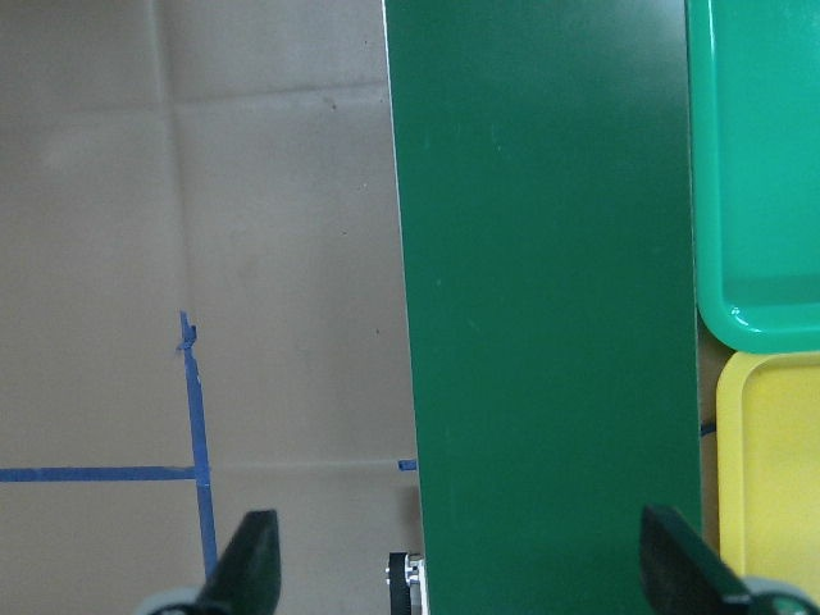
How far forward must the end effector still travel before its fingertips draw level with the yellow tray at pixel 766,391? approx. 209 millimeters
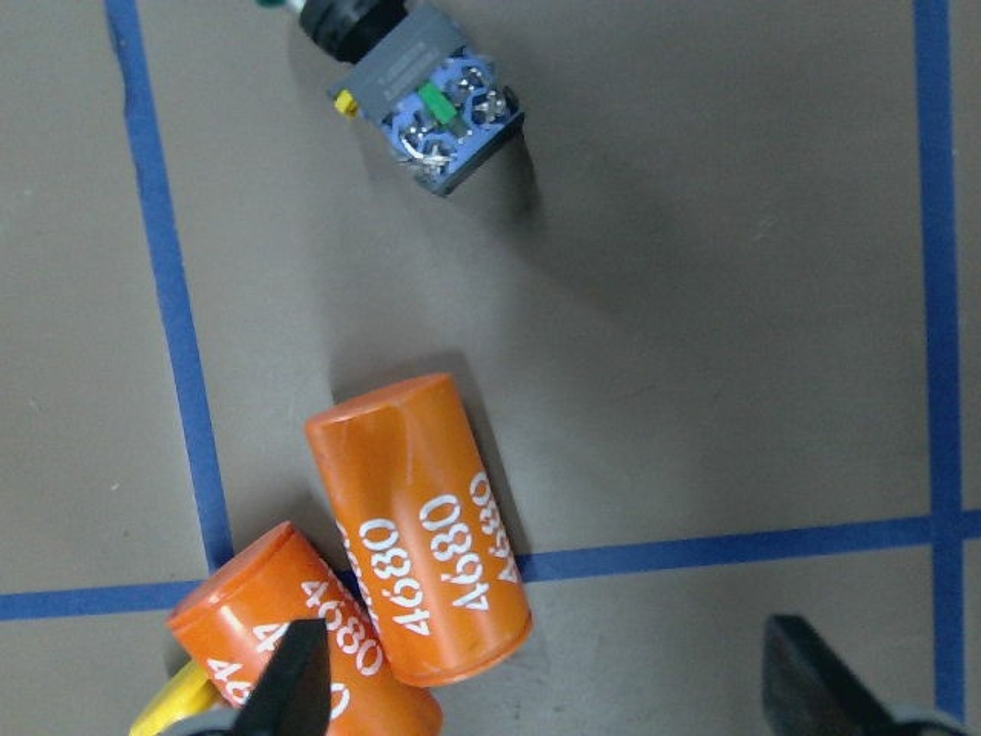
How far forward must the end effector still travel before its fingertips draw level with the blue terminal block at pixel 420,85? approx. 41 millimeters
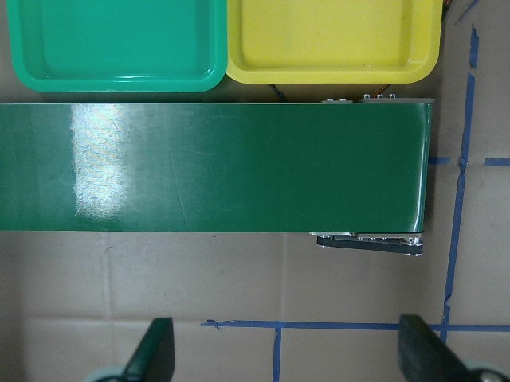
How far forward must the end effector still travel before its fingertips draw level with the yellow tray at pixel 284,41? approx. 324 millimeters
